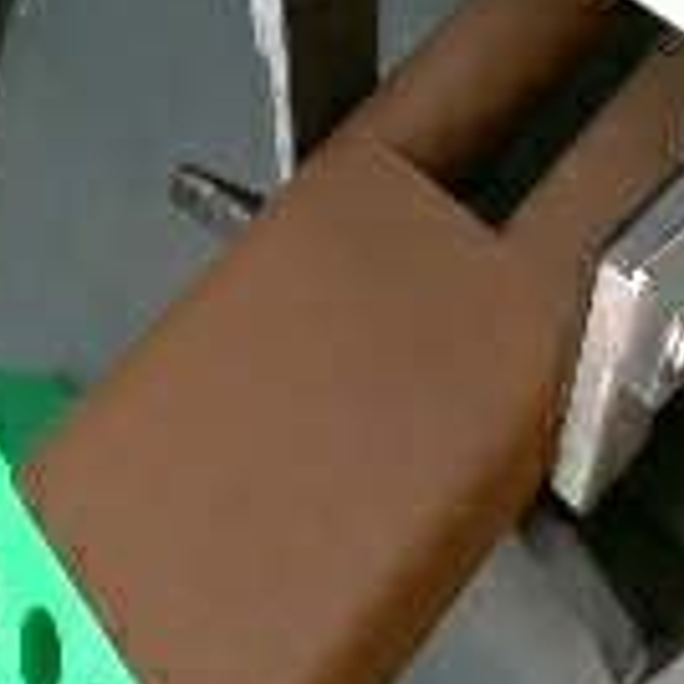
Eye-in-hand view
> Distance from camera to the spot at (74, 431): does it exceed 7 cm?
yes
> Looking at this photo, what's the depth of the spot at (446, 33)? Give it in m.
about 0.172 m
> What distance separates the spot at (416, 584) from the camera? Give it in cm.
about 10.8 cm
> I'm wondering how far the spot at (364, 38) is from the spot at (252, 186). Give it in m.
about 0.104 m
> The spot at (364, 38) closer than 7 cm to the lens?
no
